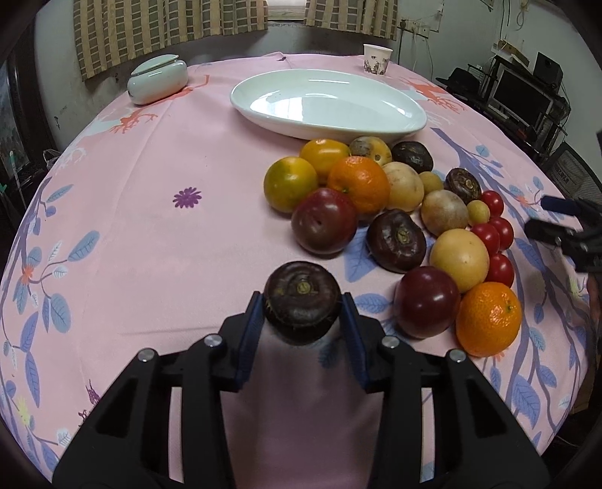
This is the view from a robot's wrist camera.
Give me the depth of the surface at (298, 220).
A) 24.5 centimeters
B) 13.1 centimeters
B)
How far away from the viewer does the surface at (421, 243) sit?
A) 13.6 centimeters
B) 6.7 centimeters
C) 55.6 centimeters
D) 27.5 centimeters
A)
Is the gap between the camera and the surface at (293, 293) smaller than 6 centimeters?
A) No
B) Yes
A)
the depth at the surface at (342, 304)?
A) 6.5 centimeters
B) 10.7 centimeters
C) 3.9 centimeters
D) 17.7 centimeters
B)
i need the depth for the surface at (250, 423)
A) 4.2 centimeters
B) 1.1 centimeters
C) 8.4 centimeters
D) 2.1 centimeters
C)
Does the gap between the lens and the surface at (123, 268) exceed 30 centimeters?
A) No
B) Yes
A)
